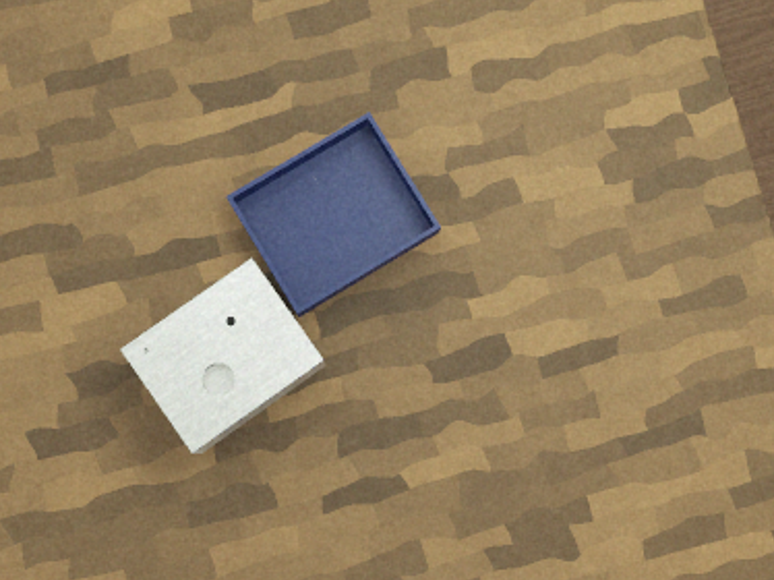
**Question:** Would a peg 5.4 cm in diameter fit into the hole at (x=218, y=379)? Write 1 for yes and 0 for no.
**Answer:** 0

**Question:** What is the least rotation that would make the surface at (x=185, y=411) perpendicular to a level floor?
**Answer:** 90 deg

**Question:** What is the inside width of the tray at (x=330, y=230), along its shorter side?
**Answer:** 10.4 cm

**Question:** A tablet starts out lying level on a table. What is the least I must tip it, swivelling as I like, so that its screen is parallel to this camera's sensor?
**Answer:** 7 deg

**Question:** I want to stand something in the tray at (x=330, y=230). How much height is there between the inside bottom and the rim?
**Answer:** 2.5 cm

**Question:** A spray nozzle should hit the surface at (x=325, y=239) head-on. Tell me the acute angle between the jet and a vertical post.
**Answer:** 0 deg

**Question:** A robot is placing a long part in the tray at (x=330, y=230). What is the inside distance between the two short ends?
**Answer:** 12.7 cm

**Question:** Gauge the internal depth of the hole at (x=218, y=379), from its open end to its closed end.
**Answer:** 0.9 cm

